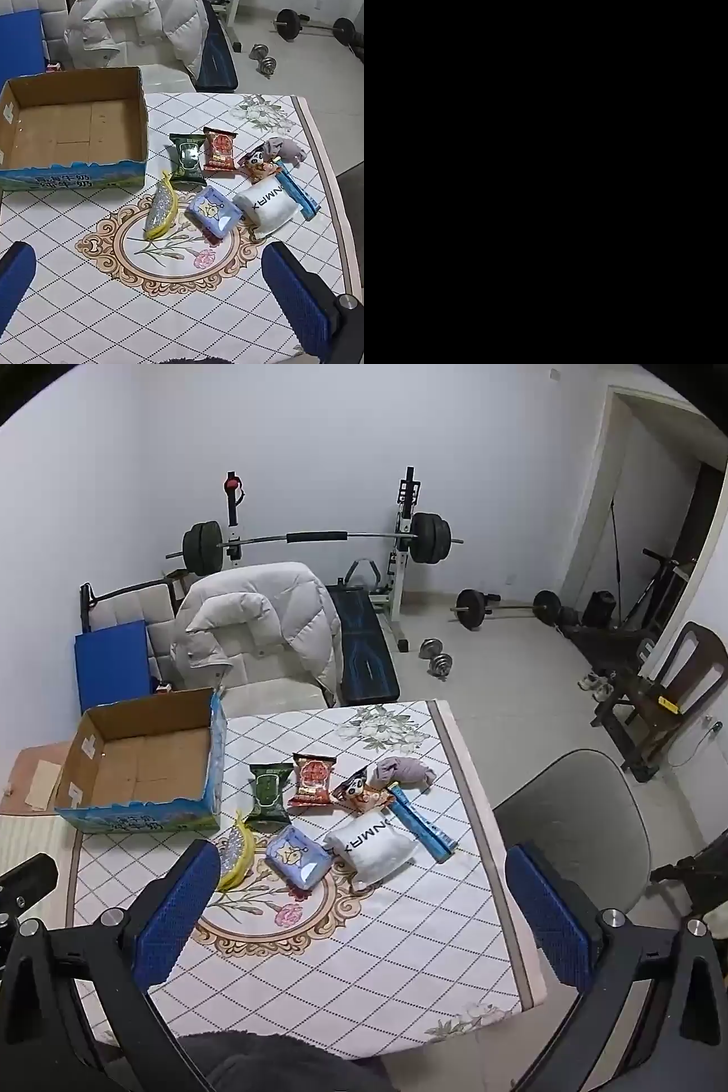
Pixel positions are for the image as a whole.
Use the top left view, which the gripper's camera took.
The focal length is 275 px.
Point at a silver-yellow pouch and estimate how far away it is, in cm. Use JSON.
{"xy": [161, 206], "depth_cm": 51.0}
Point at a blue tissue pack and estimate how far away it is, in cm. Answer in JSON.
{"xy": [213, 211], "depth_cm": 51.2}
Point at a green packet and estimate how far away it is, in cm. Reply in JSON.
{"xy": [187, 159], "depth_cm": 55.3}
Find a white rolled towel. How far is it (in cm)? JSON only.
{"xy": [268, 206], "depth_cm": 48.9}
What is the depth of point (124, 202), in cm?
54.7
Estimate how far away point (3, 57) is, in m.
0.924
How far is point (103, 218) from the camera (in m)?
0.529
